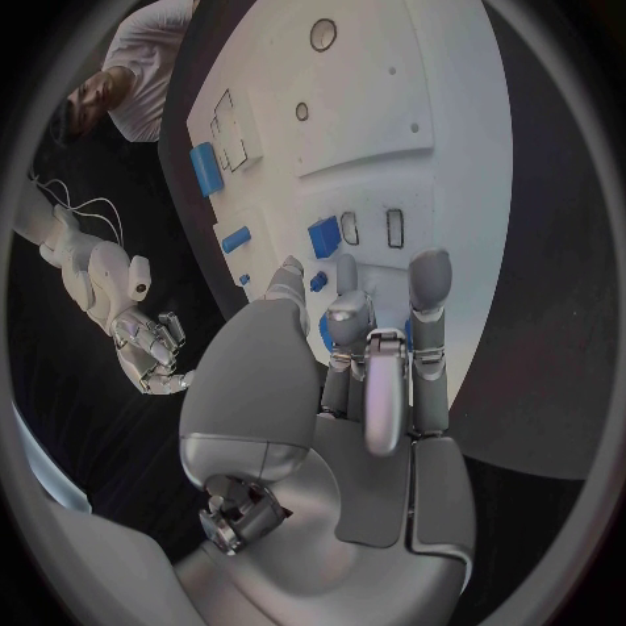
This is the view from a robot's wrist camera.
* **lens-to-point at <284, 168> distance:** 0.150 m
* **lens-to-point at <279, 200> distance:** 0.175 m
* **lens-to-point at <383, 120> distance:** 0.080 m
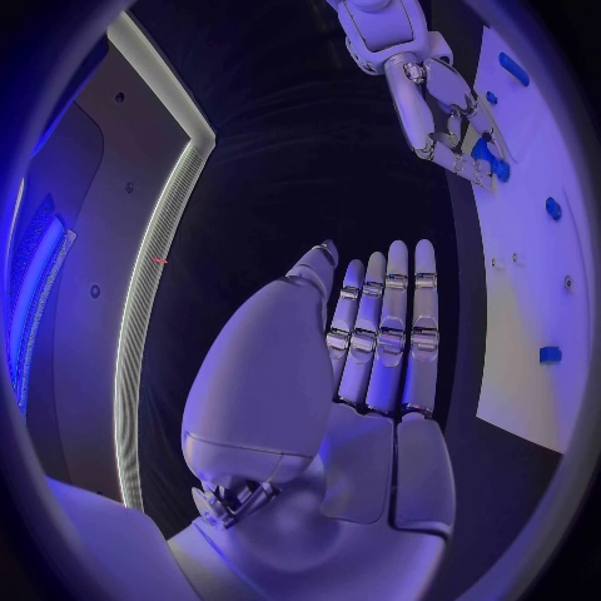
* **lens-to-point at <195, 332> distance:** 0.741 m
* **lens-to-point at <214, 332> distance:** 0.704 m
* **lens-to-point at <352, 114> distance:** 0.757 m
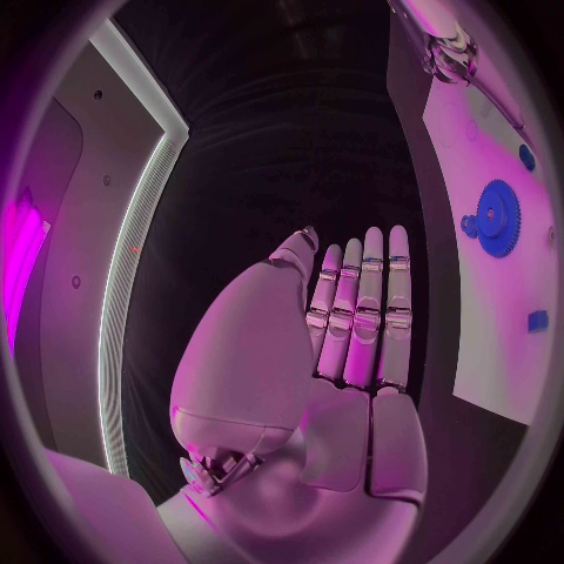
* **lens-to-point at <194, 145> distance:** 0.976 m
* **lens-to-point at <252, 114> distance:** 0.857 m
* **lens-to-point at <140, 304> distance:** 0.783 m
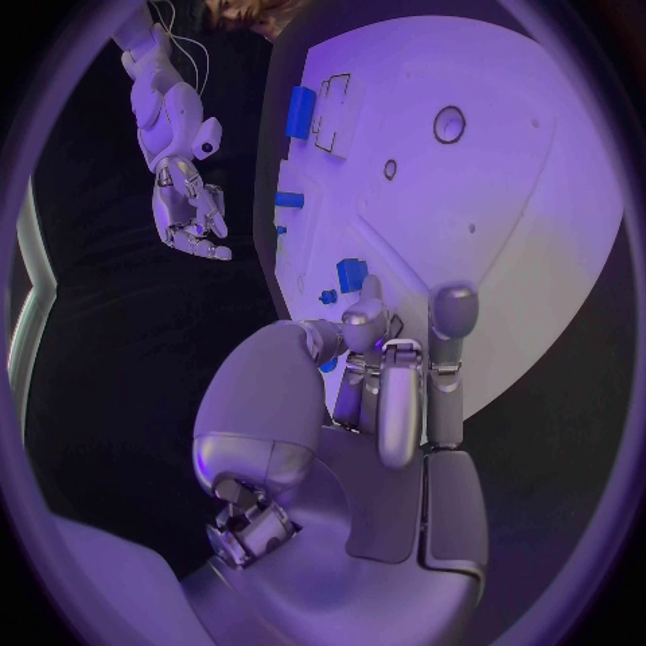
* **lens-to-point at <318, 127> distance:** 0.166 m
* **lens-to-point at <201, 304> distance:** 0.756 m
* **lens-to-point at <206, 299> distance:** 0.781 m
